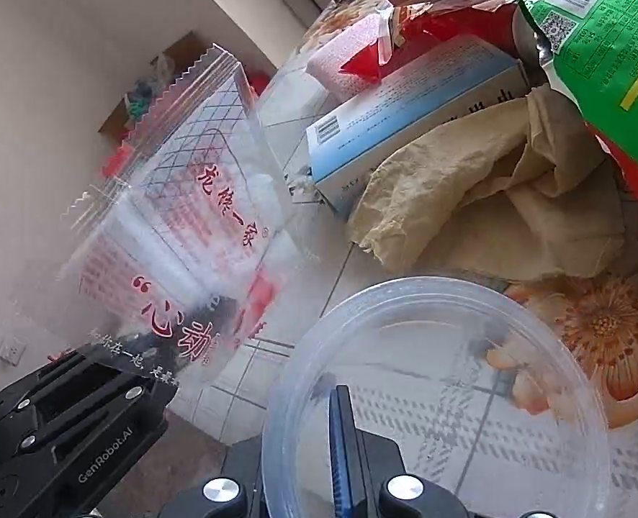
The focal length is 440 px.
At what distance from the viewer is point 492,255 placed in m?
0.178

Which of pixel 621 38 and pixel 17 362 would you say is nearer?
pixel 621 38

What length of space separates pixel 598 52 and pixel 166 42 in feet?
4.854

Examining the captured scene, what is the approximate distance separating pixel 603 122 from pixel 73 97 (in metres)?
1.687

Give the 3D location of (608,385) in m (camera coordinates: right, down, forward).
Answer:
(0.097, 0.040, 0.119)

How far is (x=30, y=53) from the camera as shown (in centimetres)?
121.5

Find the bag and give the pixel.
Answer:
(183, 225)

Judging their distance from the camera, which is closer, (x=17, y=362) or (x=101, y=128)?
(x=17, y=362)

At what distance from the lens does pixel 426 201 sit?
0.202m

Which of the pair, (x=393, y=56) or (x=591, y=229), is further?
(x=393, y=56)

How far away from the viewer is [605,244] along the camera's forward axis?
0.483 ft

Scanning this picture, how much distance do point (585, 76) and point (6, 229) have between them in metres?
1.614

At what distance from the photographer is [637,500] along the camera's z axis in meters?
0.091

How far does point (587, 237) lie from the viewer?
6.04 inches

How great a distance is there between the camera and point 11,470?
0.356ft

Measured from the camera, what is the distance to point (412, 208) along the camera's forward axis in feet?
0.671

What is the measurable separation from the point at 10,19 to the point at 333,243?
1663mm

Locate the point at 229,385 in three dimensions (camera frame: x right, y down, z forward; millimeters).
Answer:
(-49, 69, 232)
